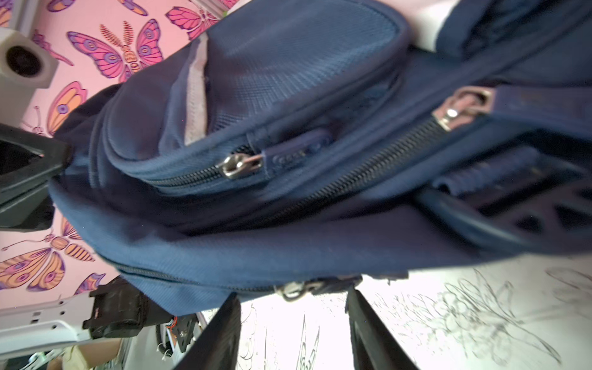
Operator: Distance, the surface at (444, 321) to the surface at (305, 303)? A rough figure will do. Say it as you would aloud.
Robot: thirteen centimetres
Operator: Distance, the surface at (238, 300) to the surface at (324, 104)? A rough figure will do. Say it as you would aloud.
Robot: eight centimetres
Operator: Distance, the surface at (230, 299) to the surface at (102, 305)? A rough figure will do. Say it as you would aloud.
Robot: forty-five centimetres
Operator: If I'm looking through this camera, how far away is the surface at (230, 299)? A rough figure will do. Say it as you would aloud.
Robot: nine centimetres
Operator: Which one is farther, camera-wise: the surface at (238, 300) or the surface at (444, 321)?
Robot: the surface at (444, 321)
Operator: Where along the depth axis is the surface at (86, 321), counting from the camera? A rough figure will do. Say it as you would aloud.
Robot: thirty-five centimetres
